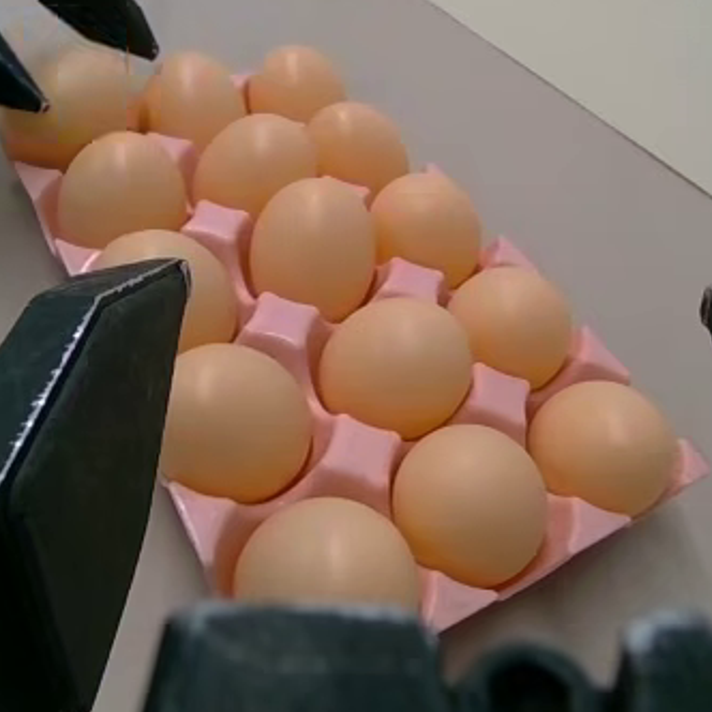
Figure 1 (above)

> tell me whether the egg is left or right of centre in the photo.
Right.
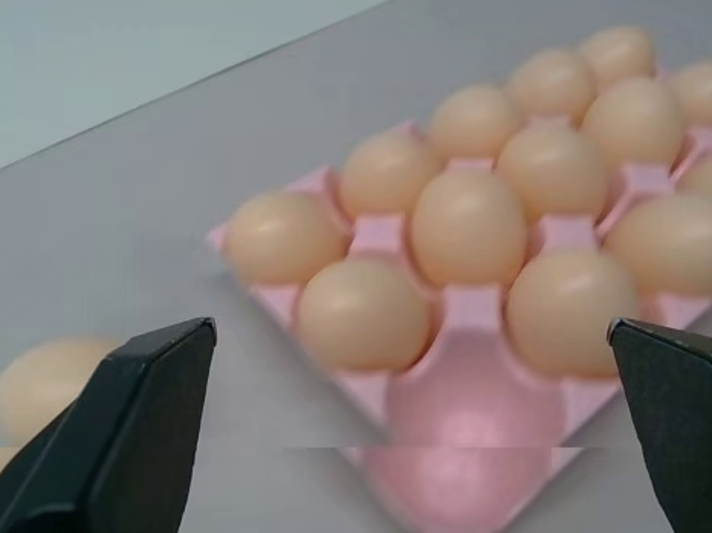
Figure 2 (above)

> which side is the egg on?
Right.
